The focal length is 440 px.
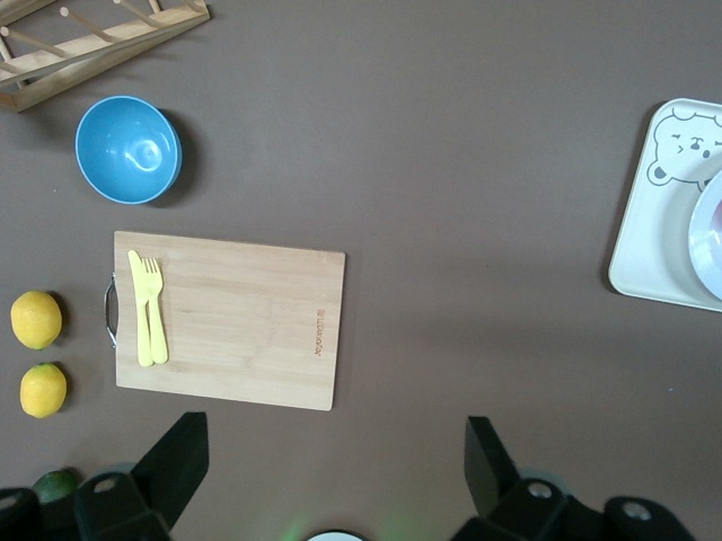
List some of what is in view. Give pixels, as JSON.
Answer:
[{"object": "plate", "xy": [709, 231]}]

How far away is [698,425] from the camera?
2.125 feet

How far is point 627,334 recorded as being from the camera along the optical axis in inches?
24.76

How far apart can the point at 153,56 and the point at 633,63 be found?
636 mm

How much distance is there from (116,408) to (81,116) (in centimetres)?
43.7

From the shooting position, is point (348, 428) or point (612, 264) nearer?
point (612, 264)

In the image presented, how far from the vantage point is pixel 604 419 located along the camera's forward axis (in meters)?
0.65

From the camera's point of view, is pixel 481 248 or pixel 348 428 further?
pixel 348 428

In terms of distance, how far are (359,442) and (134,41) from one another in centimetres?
63.7

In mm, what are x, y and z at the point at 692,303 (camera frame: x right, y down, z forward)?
(462, 40, 612)

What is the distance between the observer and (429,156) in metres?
0.59

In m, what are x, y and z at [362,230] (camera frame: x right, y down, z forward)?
(-0.003, -0.063, 0.617)

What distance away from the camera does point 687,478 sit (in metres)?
0.66

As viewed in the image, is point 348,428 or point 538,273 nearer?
point 538,273

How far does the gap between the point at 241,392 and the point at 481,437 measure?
58.2cm

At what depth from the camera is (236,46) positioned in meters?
0.58

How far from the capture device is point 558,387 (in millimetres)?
647

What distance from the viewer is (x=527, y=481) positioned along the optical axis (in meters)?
0.11
